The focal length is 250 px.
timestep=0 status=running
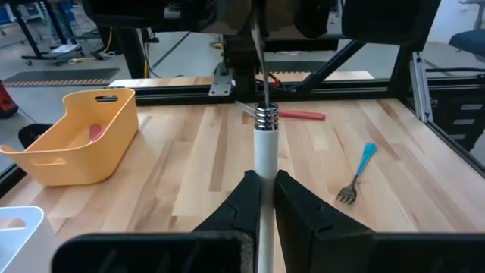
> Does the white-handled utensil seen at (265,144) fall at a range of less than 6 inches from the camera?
Yes
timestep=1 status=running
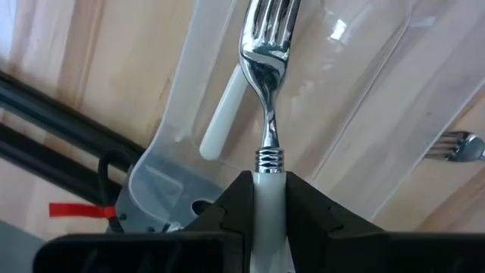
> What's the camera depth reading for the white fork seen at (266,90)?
Approximately 4.0 inches
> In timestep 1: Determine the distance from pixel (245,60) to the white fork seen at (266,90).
Approximately 0.6 inches
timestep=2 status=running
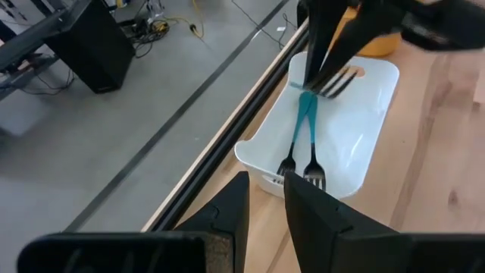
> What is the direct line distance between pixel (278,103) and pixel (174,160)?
Approximately 50.7 inches
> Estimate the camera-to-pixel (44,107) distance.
Approximately 90.1 inches
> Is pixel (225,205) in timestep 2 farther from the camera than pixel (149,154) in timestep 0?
No
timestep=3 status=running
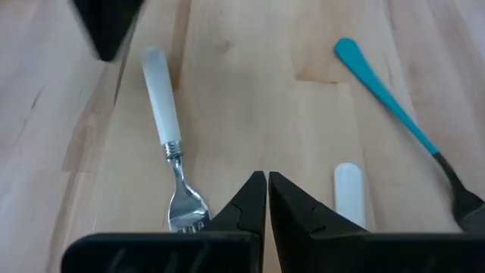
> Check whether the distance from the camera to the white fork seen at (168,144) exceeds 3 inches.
Yes
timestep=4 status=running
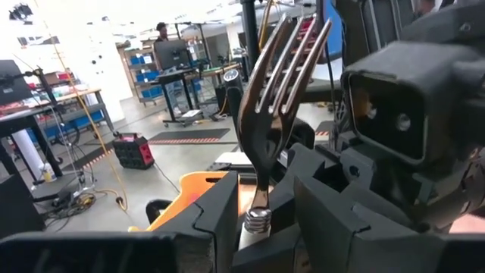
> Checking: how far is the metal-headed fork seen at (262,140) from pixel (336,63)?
Approximately 26.9 inches
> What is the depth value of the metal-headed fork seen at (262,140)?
Approximately 4.0 inches
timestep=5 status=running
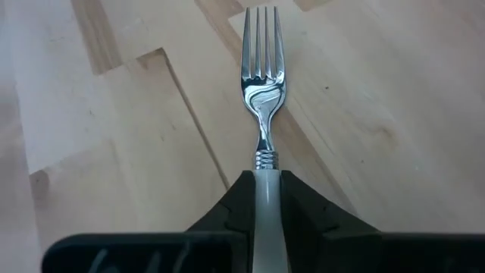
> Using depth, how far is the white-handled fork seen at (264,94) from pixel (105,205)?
Approximately 3.0 inches
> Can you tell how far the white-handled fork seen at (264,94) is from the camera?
Approximately 4.1 inches
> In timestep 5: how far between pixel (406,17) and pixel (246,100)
Approximately 3.6 inches
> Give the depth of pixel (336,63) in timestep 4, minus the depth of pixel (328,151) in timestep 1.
19.1 inches
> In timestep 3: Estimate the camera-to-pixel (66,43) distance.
Approximately 7.6 inches
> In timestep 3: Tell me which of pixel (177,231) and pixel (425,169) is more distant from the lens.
Pixel (425,169)
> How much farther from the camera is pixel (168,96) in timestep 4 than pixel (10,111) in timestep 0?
87.9 inches
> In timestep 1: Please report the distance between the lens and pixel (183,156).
Approximately 9.1 inches
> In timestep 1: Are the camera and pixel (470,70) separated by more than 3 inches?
Yes
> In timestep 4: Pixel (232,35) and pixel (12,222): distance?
Approximately 184.0 inches
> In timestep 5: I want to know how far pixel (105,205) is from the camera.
Approximately 3.7 inches
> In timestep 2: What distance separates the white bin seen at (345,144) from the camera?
Approximately 13.1 inches
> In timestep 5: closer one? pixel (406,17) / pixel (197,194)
Pixel (197,194)
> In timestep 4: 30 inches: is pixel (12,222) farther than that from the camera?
Yes
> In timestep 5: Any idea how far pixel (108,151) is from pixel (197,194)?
Approximately 1.7 inches
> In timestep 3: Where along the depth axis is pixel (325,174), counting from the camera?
Approximately 6.3 inches
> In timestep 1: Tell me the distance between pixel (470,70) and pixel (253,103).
Approximately 6.3 inches
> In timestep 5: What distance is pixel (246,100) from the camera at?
Approximately 4.1 inches
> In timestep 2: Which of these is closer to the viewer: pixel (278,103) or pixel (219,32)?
Pixel (278,103)
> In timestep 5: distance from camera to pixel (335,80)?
Approximately 4.3 inches
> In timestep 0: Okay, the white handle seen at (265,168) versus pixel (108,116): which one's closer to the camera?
The white handle seen at (265,168)
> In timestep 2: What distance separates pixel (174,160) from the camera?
Approximately 60.0 inches
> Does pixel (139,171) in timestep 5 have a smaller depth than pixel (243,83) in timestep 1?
Yes
